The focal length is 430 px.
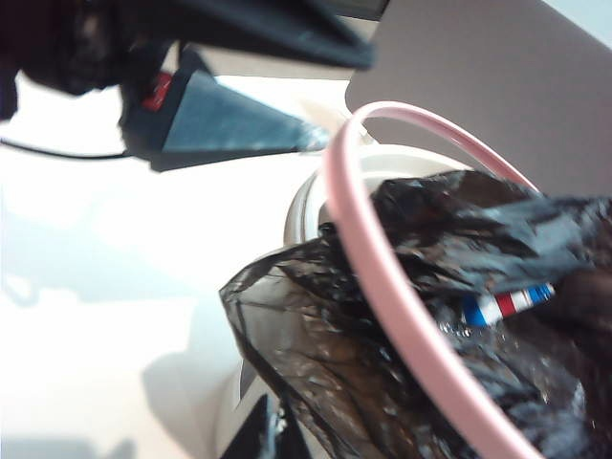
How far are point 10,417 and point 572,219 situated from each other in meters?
0.394

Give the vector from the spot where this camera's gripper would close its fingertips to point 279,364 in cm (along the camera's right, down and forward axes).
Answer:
(-0.4, 1.7, 7.7)

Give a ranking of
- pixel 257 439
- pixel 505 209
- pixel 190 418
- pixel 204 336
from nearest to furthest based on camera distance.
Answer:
pixel 257 439 < pixel 505 209 < pixel 190 418 < pixel 204 336

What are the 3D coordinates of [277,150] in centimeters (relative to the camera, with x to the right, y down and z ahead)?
(-1.6, -3.6, 20.0)

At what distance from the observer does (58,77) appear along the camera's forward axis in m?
0.155

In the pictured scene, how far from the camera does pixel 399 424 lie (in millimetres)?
155

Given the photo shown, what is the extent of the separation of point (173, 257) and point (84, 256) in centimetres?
8.7

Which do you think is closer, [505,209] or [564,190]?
[505,209]

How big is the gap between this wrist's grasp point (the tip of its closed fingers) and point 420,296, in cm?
9.1

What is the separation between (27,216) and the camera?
445 mm

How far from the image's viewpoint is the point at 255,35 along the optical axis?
129mm

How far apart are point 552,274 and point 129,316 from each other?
1.206 feet

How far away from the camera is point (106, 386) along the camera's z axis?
0.369m

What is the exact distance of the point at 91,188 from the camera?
50.2 centimetres

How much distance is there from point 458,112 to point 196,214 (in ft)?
1.440

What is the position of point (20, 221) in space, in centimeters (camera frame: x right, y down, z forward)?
(-29.2, -0.7, 43.8)

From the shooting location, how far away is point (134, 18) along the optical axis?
119mm

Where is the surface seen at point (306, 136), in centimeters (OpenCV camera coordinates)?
(-0.2, -4.3, 20.2)

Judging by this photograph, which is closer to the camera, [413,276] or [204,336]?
[413,276]

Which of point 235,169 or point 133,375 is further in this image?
point 235,169

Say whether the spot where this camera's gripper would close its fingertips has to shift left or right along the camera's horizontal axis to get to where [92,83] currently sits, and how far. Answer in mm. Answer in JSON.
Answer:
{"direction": "left", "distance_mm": 71}

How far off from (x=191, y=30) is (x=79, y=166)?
46.1cm

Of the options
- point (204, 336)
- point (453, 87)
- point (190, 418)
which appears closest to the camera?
point (190, 418)

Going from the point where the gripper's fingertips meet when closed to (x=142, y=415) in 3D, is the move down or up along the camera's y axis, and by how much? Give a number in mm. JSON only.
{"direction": "down", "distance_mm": 120}

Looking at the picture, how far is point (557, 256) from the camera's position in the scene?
7.24 inches

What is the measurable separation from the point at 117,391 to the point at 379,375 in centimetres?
29.4

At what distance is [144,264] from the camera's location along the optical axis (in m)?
0.465
